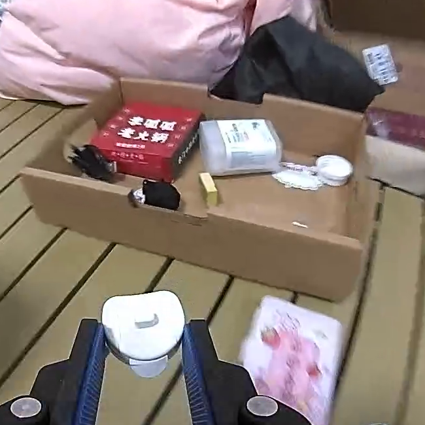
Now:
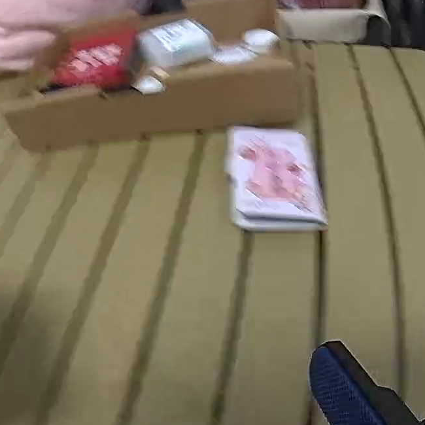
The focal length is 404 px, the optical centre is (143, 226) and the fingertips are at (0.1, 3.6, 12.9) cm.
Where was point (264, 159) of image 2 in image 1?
[286, 350]
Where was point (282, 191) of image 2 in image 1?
[290, 398]
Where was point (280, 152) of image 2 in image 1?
[307, 344]
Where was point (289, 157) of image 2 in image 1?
[314, 355]
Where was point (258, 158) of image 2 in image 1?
[280, 347]
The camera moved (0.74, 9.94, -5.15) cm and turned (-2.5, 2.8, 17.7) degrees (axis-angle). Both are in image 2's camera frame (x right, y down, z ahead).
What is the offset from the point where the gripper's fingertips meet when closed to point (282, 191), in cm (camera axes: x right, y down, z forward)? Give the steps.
Match in image 1: (290, 398)
Lens distortion: too large to triangulate
Depth ≈ 30.5 cm
Right of the camera ≈ 11.1 cm
Down from the camera ≈ -2.8 cm
Offset = (right, down, depth) - fingertips = (11.1, -2.8, 30.5) - (0.1, 3.6, 12.9) = (11.0, -6.4, 17.6) cm
Between the fingers? no
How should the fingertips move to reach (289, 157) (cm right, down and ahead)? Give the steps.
Match in image 1: (314, 355)
Lens distortion: too large to triangulate
Depth ≈ 32.8 cm
Right of the camera ≈ 12.6 cm
Down from the camera ≈ -5.9 cm
Offset = (right, down, depth) - fingertips = (12.6, -5.9, 32.8) - (0.1, 3.6, 12.9) = (12.5, -9.5, 19.9) cm
Between the fingers? no
